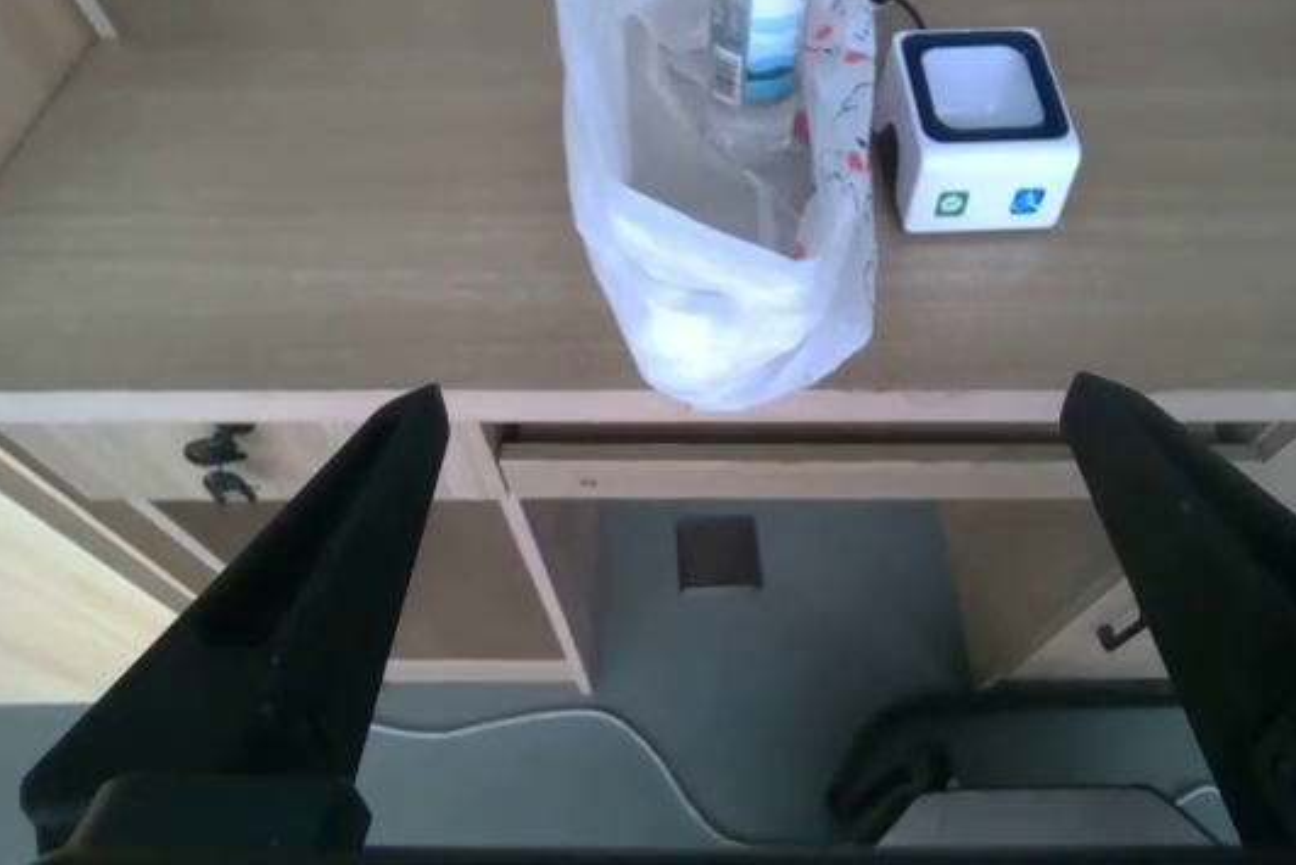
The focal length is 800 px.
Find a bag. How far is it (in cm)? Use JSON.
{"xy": [727, 257], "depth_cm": 32.0}
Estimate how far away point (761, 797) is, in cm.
95.6
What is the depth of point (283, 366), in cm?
42.1
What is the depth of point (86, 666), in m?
0.864
